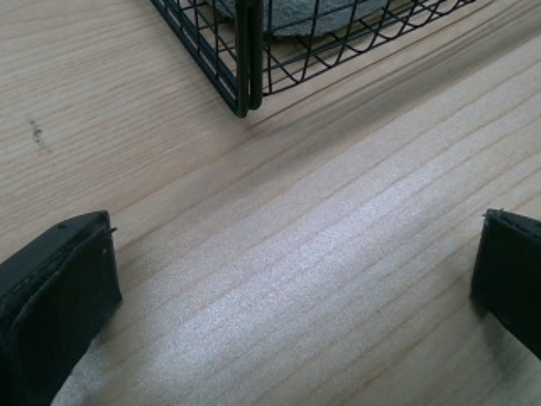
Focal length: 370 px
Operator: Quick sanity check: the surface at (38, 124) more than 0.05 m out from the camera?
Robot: Yes
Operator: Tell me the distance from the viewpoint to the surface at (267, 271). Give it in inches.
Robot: Approx. 4.0 in
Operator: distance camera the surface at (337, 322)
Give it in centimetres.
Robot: Approx. 9.5 cm
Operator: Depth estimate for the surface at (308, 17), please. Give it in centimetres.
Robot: Approx. 12.4 cm
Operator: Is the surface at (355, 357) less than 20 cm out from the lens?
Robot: Yes
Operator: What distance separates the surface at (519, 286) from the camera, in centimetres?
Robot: Approx. 7.6 cm
